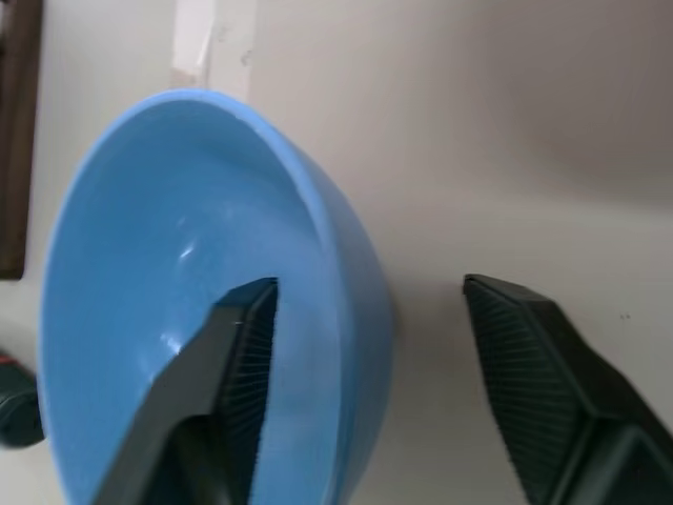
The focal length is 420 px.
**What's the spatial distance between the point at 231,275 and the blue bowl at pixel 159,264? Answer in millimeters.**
31 mm.

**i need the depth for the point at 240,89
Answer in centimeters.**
17.4 cm.

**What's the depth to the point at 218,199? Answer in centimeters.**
15.7 cm.

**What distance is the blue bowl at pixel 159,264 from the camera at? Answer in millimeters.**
166 mm.

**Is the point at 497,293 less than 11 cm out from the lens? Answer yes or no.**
Yes.

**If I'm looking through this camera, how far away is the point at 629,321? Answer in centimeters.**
9.0 cm.

